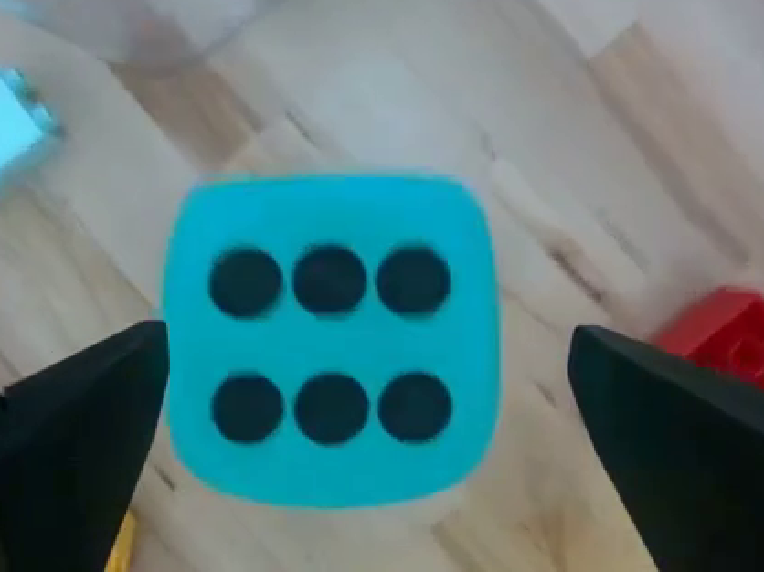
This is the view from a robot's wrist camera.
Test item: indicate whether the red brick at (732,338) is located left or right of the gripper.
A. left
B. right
B. right

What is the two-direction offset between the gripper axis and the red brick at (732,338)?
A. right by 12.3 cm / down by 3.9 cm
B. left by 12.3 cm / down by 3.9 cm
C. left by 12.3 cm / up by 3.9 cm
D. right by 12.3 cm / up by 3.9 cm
A. right by 12.3 cm / down by 3.9 cm

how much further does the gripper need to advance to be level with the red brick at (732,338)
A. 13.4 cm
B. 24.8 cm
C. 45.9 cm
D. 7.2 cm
D. 7.2 cm

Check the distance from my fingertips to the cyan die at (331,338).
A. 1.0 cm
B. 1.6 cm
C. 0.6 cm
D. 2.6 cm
D. 2.6 cm

